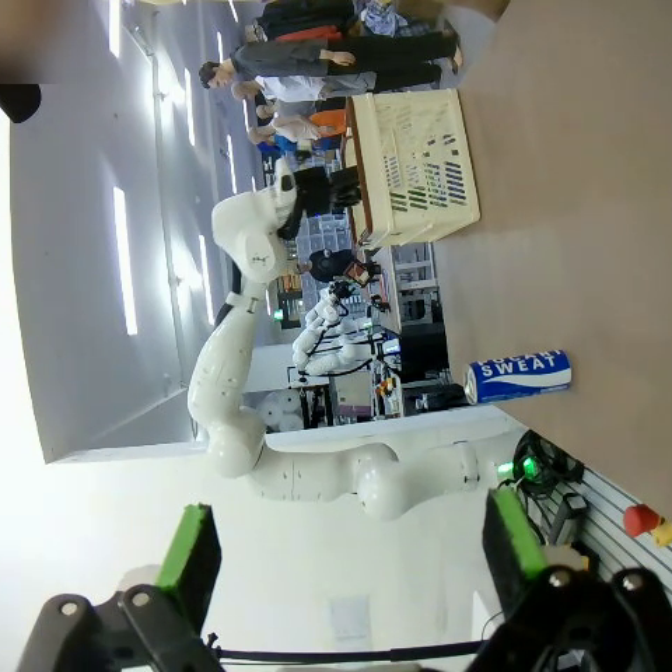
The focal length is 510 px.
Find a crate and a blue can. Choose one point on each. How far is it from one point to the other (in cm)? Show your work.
Crate: at (406, 139), depth ≈ 80.2 cm
Blue can: at (494, 381), depth ≈ 56.0 cm
Offset in the image plane ≈ 39.4 cm
Depth offset = 80.2 − 56.0 = 24.2 cm
Distance = √(offset in the image plane² + depth offset²) = √(39.4² + 24.2²) = 46.2 cm
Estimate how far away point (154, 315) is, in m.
3.969
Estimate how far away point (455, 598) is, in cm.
221.1
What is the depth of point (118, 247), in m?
3.424
